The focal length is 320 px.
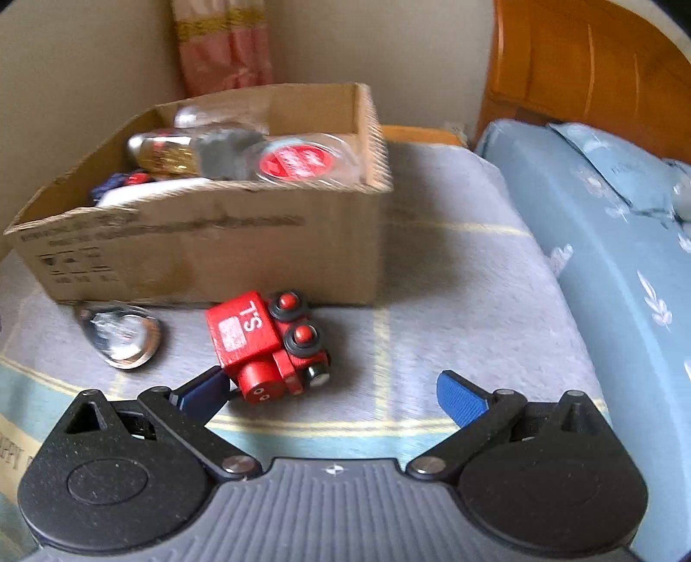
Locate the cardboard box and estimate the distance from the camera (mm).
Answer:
[216, 242], 142 mm

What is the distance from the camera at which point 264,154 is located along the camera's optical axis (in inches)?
7.54

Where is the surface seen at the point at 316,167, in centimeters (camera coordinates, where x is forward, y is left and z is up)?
(17.8, 1.2, 7.5)

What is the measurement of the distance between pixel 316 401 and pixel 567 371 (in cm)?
14.6

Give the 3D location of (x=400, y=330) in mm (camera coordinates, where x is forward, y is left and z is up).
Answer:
(173, -35, -18)

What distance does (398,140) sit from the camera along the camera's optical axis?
13.53 inches

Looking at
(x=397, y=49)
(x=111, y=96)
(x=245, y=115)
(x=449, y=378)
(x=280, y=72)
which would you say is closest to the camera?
(x=449, y=378)

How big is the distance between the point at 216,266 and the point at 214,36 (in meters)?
0.749

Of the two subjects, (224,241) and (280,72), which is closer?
(224,241)

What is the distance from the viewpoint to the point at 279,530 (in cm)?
4.0

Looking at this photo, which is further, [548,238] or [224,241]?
[548,238]

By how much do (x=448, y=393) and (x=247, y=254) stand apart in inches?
4.29

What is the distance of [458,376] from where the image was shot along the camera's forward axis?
4.70 inches

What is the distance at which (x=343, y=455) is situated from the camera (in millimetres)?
130

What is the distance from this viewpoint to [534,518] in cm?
3.6

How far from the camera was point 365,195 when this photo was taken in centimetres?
12.4

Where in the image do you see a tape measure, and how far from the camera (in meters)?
(119, 335), 0.158 meters

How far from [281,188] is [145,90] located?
732 mm

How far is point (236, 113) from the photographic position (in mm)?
297
